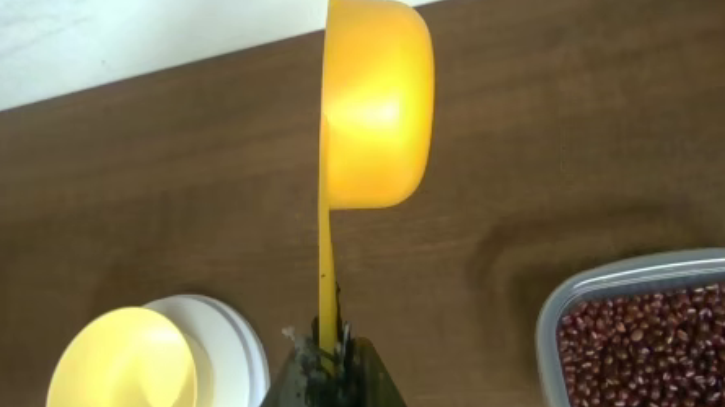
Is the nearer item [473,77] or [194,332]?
[194,332]

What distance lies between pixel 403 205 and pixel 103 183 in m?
0.317

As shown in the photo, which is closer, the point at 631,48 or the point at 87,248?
the point at 631,48

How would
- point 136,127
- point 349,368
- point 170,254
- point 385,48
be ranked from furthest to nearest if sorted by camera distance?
point 136,127 → point 170,254 → point 385,48 → point 349,368

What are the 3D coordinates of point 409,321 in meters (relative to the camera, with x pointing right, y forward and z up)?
(0.035, 0.411, -0.089)

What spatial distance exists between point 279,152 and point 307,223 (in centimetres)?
7.9

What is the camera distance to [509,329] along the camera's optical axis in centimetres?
39.2

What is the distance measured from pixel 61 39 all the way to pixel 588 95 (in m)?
0.503

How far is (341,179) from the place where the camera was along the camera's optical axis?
11.5 centimetres

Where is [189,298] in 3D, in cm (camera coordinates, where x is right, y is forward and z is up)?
(-13.9, 42.4, -7.6)

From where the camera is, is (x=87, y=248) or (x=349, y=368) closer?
(x=349, y=368)

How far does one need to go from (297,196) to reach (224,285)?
101mm

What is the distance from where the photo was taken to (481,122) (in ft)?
1.482

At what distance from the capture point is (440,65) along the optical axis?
1.582 feet

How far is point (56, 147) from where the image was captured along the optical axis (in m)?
0.572

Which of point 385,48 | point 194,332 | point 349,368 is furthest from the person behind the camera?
point 194,332

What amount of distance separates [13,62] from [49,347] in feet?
0.983

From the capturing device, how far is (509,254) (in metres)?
0.410

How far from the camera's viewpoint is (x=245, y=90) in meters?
0.530

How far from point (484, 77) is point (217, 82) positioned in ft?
0.892

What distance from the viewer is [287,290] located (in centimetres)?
44.5

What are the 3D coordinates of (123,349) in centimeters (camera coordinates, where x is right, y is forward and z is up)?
(-18.4, 40.4, -11.1)

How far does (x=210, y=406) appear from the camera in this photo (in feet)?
1.239
